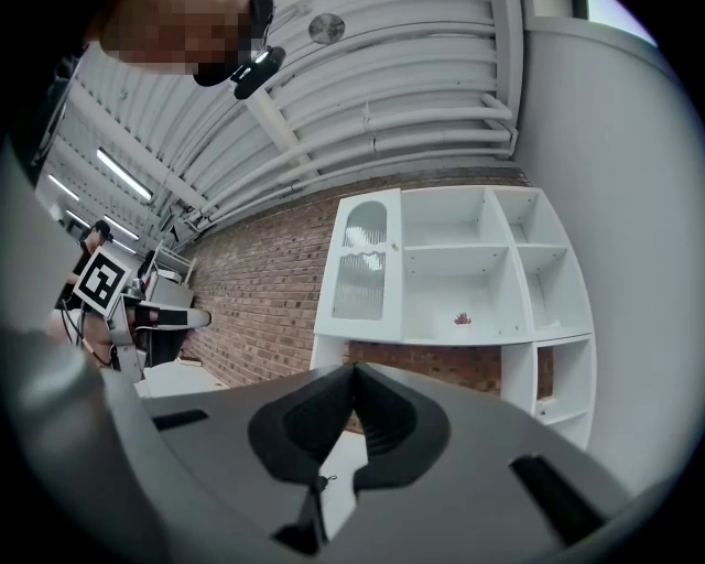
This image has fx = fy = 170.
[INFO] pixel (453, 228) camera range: 813 millimetres
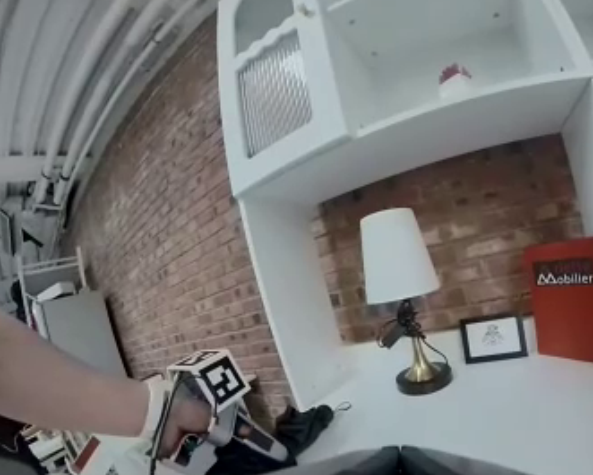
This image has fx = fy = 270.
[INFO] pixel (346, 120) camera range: 483 millimetres
